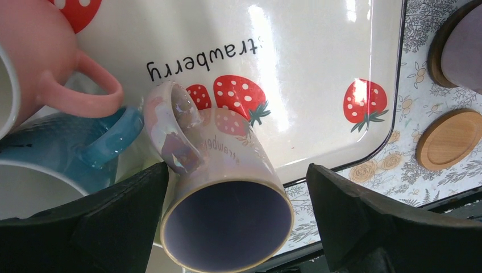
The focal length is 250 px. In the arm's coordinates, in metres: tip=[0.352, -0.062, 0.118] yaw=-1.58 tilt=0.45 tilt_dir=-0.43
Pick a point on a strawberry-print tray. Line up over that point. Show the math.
Strawberry-print tray: pixel (290, 62)
Where the gripper would land: (238, 169)
Gap right in the image ≈ 0.068 m
Gap up in the image ≈ 0.045 m
Image right, in the arm's axes = (cos(yaw), sin(yaw)) = (cos(-1.58), sin(-1.58)) = (-0.009, -1.000)
Image up, in the arm's axes = (-sin(yaw), cos(yaw)) = (1.000, -0.009)
Move = gap right · image right + gap up · image up = 0.068 · (-0.009, -1.000) + 0.045 · (1.000, -0.009) = (0.044, -0.068) m
New position = tip + move = (0.352, -0.062) + (0.044, -0.068) = (0.396, -0.130) m
Distance to move = √(0.044² + (-0.068)²) = 0.081 m
Lined up to begin with (within 0.02 m)? 0.081 ≥ 0.02, so no
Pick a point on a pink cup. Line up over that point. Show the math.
Pink cup: pixel (41, 55)
Where the gripper would land: (238, 169)
Gap right in the image ≈ -0.098 m
Gap up in the image ≈ 0.066 m
Image right, in the arm's axes = (cos(yaw), sin(yaw)) = (cos(-1.58), sin(-1.58)) = (-0.009, -1.000)
Image up, in the arm's axes = (-sin(yaw), cos(yaw)) = (1.000, -0.009)
Move = gap right · image right + gap up · image up = -0.098 · (-0.009, -1.000) + 0.066 · (1.000, -0.009) = (0.067, 0.097) m
New position = tip + move = (0.352, -0.062) + (0.067, 0.097) = (0.419, 0.035) m
Distance to move = √(0.067² + 0.097²) = 0.118 m
Lined up to begin with (within 0.02 m)? 0.118 ≥ 0.02, so no
